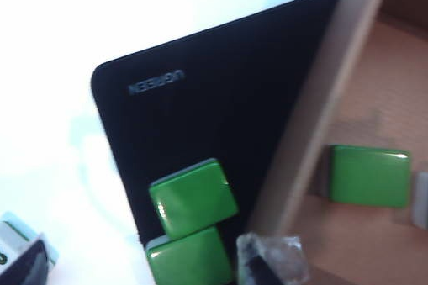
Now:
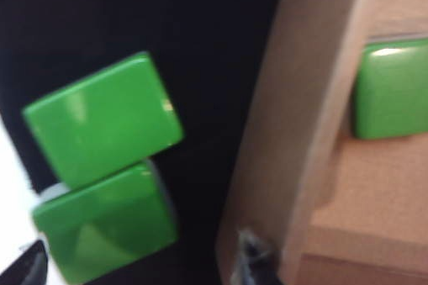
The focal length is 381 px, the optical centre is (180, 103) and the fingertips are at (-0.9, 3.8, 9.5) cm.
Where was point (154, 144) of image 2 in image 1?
[221, 214]
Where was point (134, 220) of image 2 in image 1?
[209, 263]
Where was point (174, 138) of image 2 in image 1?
[232, 212]
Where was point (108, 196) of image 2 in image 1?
[194, 245]
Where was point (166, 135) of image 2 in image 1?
[228, 210]
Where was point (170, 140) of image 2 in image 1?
[230, 213]
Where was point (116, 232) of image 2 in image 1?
[197, 270]
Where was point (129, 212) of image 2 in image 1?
[206, 257]
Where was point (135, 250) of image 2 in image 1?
[208, 284]
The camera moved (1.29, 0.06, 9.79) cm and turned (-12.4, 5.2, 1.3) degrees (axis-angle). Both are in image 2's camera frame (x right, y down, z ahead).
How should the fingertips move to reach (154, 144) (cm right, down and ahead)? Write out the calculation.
Same point in image 1: (221, 214)
Lens distortion: small
With the camera's turn undone = (221, 214) rotated by (12.4, -5.2, -1.3) degrees = (187, 128)
Parallax in x = 187 - 154 = 33 px
Pixels from centre = 187 - 180 = 7 px
Depth = (focal length * move right - pixels from centre * move ahead) / parallax = (381 * 1.29 - 7 * 9.79) / 33 = (491.49 - 68.53) / 33 = 422.96 / 33 = 12.8 cm
Right of the camera = (x - centre x) * depth / focal length = (154 - 180) * 12.8 / 381 = -0.9 cm
Down from the camera = (y - centre y) * depth / focal length = (144 - 103) * 12.8 / 381 = 1.4 cm
Offset = (right, down, depth) - fingertips = (-0.9, 1.4, 12.8) - (-0.9, 3.8, 9.5) = (0.0, -2.4, 3.3) cm
If I closed now, would that point be between the fingertips? no
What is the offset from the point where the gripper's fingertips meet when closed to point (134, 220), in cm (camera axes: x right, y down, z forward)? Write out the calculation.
Same point in image 1: (209, 263)
Lens distortion: small
With the camera's turn undone = (209, 263) rotated by (12.4, -5.2, -1.3) degrees = (176, 172)
Parallax in y = 172 - 220 = -48 px
Pixels from centre = 172 - 103 = 69 px
Depth = (focal length * move down - pixels from centre * move ahead) / parallax = (381 * 0.06 - 69 * 9.79) / (-48) = (22.86 - 675.51) / (-48) = -652.65 / (-48) = 13.6 cm
Right of the camera = (x - centre x) * depth / focal length = (134 - 180) * 13.6 / 381 = -1.6 cm
Down from the camera = (y - centre y) * depth / focal length = (220 - 103) * 13.6 / 381 = 4.2 cm
Offset = (right, down, depth) - fingertips = (-1.6, 4.2, 13.6) - (-0.9, 3.8, 9.5) = (-0.7, 0.4, 4.1) cm
If I closed now, would that point be between the fingertips? no
